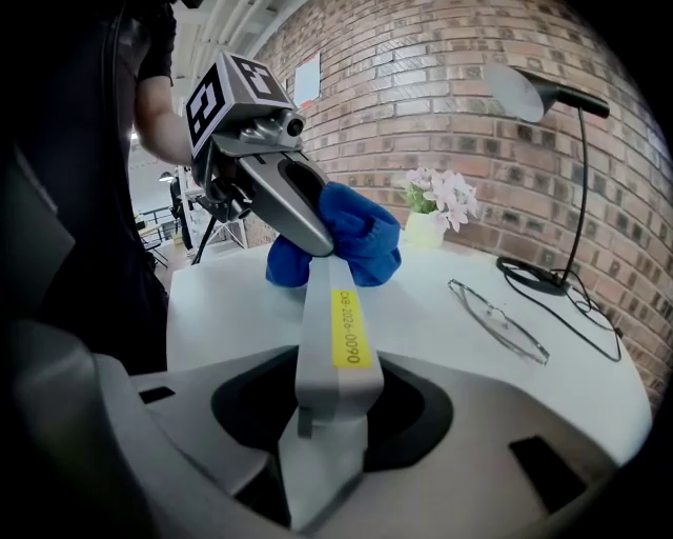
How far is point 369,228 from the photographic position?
0.373 ft

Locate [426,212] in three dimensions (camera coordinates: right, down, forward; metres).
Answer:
(0.221, -0.133, 0.343)

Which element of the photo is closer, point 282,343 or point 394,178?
point 282,343

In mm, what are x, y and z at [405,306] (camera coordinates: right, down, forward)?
(78, 44, 164)

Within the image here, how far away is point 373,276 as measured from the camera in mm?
134

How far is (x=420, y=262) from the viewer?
0.898 feet

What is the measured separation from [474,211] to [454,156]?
0.186 meters

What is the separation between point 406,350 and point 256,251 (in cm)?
31.6

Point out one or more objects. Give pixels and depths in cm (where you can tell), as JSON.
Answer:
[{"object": "bunched blue cloth", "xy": [357, 240], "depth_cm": 11.5}, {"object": "long white power strip", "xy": [338, 332]}]

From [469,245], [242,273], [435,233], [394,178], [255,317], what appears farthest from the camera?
[394,178]

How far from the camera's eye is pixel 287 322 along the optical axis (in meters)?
0.143

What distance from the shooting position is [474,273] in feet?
0.774

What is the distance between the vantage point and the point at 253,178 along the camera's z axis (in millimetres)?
96

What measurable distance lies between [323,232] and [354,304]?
0.191ft

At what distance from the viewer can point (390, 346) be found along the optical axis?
0.391 ft

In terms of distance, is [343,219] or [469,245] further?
[469,245]

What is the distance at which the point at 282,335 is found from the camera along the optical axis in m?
0.129
